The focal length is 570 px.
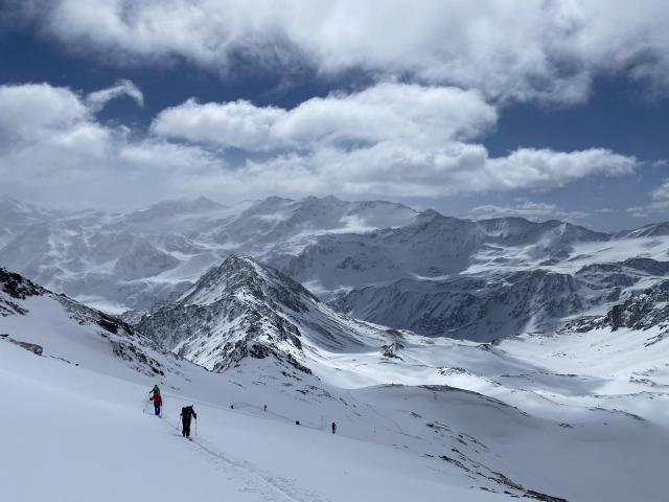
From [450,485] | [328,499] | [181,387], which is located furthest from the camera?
[181,387]

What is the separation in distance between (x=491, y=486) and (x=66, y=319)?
57.9 m

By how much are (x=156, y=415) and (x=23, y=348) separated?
59.8 feet

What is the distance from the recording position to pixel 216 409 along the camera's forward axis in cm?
4688

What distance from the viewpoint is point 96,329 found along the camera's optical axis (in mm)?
77938

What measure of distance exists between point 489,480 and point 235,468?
153 ft

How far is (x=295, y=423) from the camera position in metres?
67.8

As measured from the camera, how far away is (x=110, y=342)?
75938 millimetres

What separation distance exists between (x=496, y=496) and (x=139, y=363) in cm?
5440

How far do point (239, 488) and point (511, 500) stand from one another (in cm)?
2075

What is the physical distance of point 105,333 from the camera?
78.4 meters

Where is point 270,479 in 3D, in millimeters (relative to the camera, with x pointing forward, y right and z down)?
(21922, -2468, 8769)

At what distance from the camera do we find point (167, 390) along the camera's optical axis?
60594mm

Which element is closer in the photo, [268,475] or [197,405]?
[268,475]

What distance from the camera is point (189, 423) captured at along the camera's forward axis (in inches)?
1136

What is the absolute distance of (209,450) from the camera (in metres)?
25.8

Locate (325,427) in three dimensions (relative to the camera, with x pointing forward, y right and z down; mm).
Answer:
(76938, -1197, 23733)

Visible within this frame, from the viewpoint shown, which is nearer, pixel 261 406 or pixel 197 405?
pixel 197 405

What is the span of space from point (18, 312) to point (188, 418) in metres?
52.6

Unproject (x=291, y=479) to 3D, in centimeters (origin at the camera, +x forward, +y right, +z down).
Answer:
(2297, -175, 919)

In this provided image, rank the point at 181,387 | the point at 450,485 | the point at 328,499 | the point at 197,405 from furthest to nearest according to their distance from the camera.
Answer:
the point at 181,387 > the point at 197,405 > the point at 450,485 > the point at 328,499

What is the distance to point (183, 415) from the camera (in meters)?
28.8

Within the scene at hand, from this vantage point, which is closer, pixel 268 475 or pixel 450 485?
pixel 268 475
